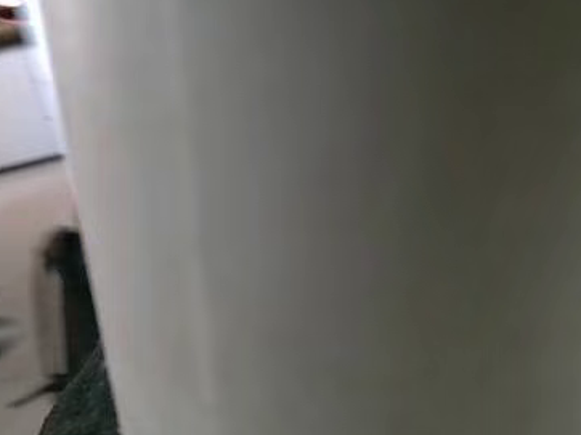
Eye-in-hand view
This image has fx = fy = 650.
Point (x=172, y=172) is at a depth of 50 mm.
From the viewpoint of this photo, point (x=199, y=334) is 54 mm away.
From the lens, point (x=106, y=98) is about 52 mm away.
